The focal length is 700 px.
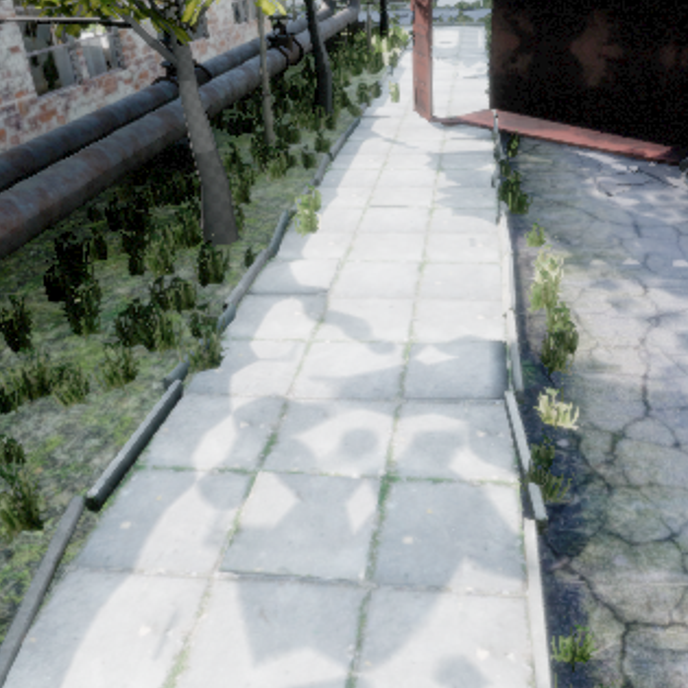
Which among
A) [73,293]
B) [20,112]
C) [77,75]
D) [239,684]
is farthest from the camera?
[77,75]

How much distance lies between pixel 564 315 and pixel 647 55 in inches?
317

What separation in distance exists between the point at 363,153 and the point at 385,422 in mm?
8448

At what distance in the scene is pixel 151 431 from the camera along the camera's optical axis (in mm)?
6004

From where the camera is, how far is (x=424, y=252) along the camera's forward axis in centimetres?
898

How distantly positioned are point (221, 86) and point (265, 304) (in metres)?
7.20

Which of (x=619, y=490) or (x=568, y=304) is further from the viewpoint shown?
(x=568, y=304)

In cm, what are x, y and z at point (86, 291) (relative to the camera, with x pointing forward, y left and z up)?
(778, 274, 59)

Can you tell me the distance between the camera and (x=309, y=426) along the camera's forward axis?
19.6 ft

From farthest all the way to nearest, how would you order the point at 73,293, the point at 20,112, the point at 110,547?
the point at 20,112, the point at 73,293, the point at 110,547

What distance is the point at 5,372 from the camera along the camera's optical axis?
7.12m

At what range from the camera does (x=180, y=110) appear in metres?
11.6

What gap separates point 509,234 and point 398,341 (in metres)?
3.18

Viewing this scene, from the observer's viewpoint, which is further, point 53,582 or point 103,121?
point 103,121

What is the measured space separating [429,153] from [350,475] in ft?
29.5

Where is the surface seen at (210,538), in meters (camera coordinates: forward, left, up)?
(4.99, 0.89, -1.32)

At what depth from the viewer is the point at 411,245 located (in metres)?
9.20

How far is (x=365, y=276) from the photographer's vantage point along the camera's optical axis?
8.46m

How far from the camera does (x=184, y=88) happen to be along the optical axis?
869 cm

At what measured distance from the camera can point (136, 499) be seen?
5.40m

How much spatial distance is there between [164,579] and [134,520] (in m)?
0.65

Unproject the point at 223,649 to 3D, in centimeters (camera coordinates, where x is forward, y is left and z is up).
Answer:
(423, 67, -175)

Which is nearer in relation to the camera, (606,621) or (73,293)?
(606,621)
